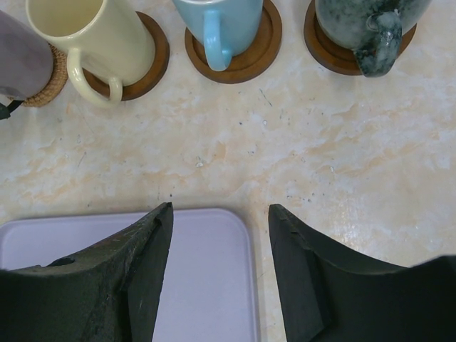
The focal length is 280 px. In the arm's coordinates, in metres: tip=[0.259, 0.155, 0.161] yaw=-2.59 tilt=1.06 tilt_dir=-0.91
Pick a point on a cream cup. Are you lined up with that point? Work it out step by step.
Cream cup: pixel (92, 32)
Where the gripper would land if lowered straight down: (249, 217)
Gap right in the picture ≈ -0.120 m
Gap up in the picture ≈ 0.152 m
Picture right, in the arm's axes = (cos(yaw), sin(yaw)) = (cos(-2.59), sin(-2.59)) = (-0.852, -0.524)
Picture up, in the arm's axes = (-sin(yaw), cos(yaw)) = (0.524, -0.852)
Move = gap right * picture right + gap up * picture up = -0.120 * (-0.852, -0.524) + 0.152 * (0.524, -0.852) = (0.182, -0.067) m
Target = tip + move = (0.259, 0.155) + (0.182, -0.067) = (0.441, 0.088) m
Length of the move = sqrt(0.182^2 + (-0.067)^2) = 0.194 m
Lined up (within 0.02 m)? 0.194 >= 0.02, so no
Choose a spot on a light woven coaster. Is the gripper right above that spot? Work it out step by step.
Light woven coaster: pixel (51, 82)
Where the gripper would land if lowered straight down: (249, 217)
Gap right in the picture ≈ -0.242 m
Gap up in the picture ≈ 0.164 m
Picture right, in the arm's axes = (cos(yaw), sin(yaw)) = (cos(-2.59), sin(-2.59)) = (-0.852, -0.524)
Picture up, in the arm's axes = (-sin(yaw), cos(yaw)) = (0.524, -0.852)
Move = gap right * picture right + gap up * picture up = -0.242 * (-0.852, -0.524) + 0.164 * (0.524, -0.852) = (0.292, -0.013) m
Target = tip + move = (0.259, 0.155) + (0.292, -0.013) = (0.551, 0.142) m
Length of the move = sqrt(0.292^2 + (-0.013)^2) = 0.292 m
Lined up (within 0.02 m)? 0.292 >= 0.02, so no
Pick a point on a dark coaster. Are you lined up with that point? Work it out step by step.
Dark coaster: pixel (161, 59)
Where the gripper would land if lowered straight down: (249, 217)
Gap right in the picture ≈ -0.098 m
Gap up in the picture ≈ 0.179 m
Picture right, in the arm's axes = (cos(yaw), sin(yaw)) = (cos(-2.59), sin(-2.59)) = (-0.852, -0.524)
Picture up, in the arm's axes = (-sin(yaw), cos(yaw)) = (0.524, -0.852)
Move = gap right * picture right + gap up * picture up = -0.098 * (-0.852, -0.524) + 0.179 * (0.524, -0.852) = (0.177, -0.101) m
Target = tip + move = (0.259, 0.155) + (0.177, -0.101) = (0.436, 0.054) m
Length of the move = sqrt(0.177^2 + (-0.101)^2) = 0.204 m
Lined up (within 0.02 m)? 0.204 >= 0.02, so no
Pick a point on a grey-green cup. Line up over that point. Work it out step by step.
Grey-green cup: pixel (370, 21)
Where the gripper would land if lowered straight down: (249, 217)
Gap right in the picture ≈ 0.106 m
Gap up in the picture ≈ 0.151 m
Picture right, in the arm's axes = (cos(yaw), sin(yaw)) = (cos(-2.59), sin(-2.59)) = (-0.852, -0.524)
Picture up, in the arm's axes = (-sin(yaw), cos(yaw)) = (0.524, -0.852)
Move = gap right * picture right + gap up * picture up = 0.106 * (-0.852, -0.524) + 0.151 * (0.524, -0.852) = (-0.011, -0.184) m
Target = tip + move = (0.259, 0.155) + (-0.011, -0.184) = (0.248, -0.029) m
Length of the move = sqrt((-0.011)^2 + (-0.184)^2) = 0.184 m
Lined up already (within 0.02 m)? 0.184 >= 0.02, so no
